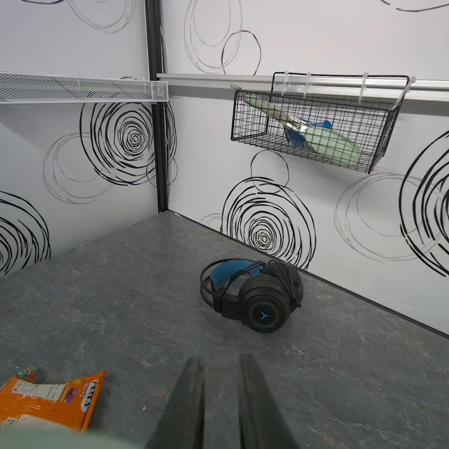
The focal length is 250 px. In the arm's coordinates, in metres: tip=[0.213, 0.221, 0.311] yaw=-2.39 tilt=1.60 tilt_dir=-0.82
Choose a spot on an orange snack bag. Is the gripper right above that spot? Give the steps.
Orange snack bag: pixel (43, 400)
Spot straight below the gripper: below the image
Gap right in the image: about -0.208 m
Gap up in the image: about 0.137 m
Image right, in the arm's axes = (cos(yaw), sin(yaw)) = (cos(-2.39), sin(-2.39)) = (-0.731, -0.683)
Image up, in the arm's axes = (-sin(yaw), cos(yaw)) = (0.683, -0.731)
Move = gap right * image right + gap up * image up = -0.208 * (-0.731, -0.683) + 0.137 * (0.683, -0.731) = (0.246, 0.042) m
Target = tip + move = (0.213, 0.221) + (0.246, 0.042) = (0.459, 0.263) m
Distance to move = sqrt(0.246^2 + 0.042^2) = 0.250 m
Lined up (within 0.02 m)? 0.250 >= 0.02, so no
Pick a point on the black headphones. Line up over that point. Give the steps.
Black headphones: pixel (257, 295)
Spot straight below the gripper: below the image
Gap right in the image: about 0.081 m
Gap up in the image: about 0.292 m
Image right, in the arm's axes = (cos(yaw), sin(yaw)) = (cos(-2.39), sin(-2.39)) = (-0.731, -0.683)
Image up, in the arm's axes = (-sin(yaw), cos(yaw)) = (0.683, -0.731)
Move = gap right * image right + gap up * image up = 0.081 * (-0.731, -0.683) + 0.292 * (0.683, -0.731) = (0.140, -0.269) m
Target = tip + move = (0.213, 0.221) + (0.140, -0.269) = (0.353, -0.048) m
Distance to move = sqrt(0.140^2 + (-0.269)^2) = 0.303 m
Lined up before moving (within 0.02 m)? 0.303 >= 0.02, so no
